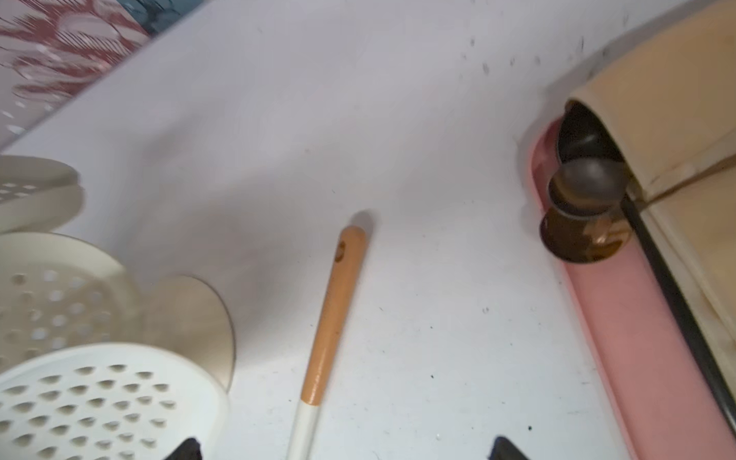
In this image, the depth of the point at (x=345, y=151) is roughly 0.294 m.
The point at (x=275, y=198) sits 0.306 m from the camera.
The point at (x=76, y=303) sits 0.177 m from the camera.
